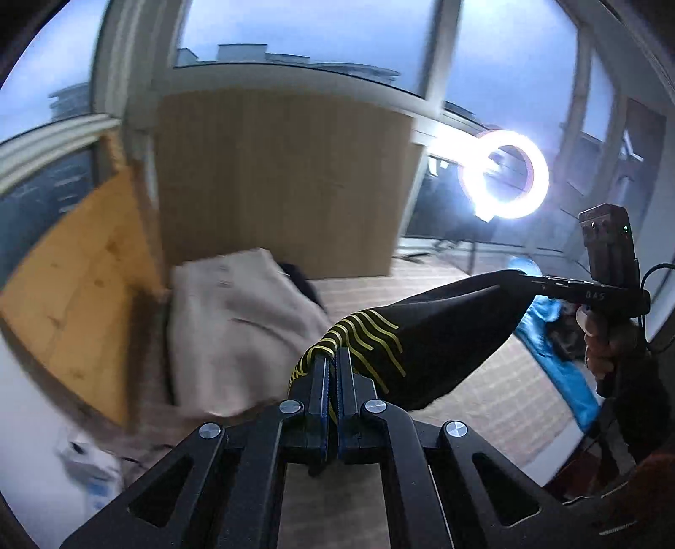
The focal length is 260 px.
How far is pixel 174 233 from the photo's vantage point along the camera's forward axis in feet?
1.52

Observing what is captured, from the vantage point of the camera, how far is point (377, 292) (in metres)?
0.59

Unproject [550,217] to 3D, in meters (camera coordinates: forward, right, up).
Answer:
(0.961, 1.106, 0.347)

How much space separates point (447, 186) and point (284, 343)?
727 mm

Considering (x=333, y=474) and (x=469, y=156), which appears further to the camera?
(x=469, y=156)

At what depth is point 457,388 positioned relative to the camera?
0.41 m

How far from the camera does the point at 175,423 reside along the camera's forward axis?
27.2cm

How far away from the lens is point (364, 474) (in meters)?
0.27

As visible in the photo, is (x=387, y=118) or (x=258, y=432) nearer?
(x=258, y=432)

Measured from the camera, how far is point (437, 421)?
350mm

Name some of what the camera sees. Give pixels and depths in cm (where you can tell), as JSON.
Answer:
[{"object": "folded beige garment", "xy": [236, 321], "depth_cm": 33.6}, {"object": "lit ring light", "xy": [504, 174]}, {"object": "wooden panel", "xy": [279, 181], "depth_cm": 49.1}]

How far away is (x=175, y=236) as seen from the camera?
46.7cm

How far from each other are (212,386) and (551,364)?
72.6cm

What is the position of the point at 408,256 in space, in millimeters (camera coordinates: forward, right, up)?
(752, 218, 84)

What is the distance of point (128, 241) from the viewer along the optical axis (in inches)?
13.45

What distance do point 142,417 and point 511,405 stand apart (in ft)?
2.08

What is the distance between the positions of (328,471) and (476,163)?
785 mm

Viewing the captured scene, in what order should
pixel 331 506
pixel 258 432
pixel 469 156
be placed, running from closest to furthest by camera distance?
pixel 258 432 < pixel 331 506 < pixel 469 156
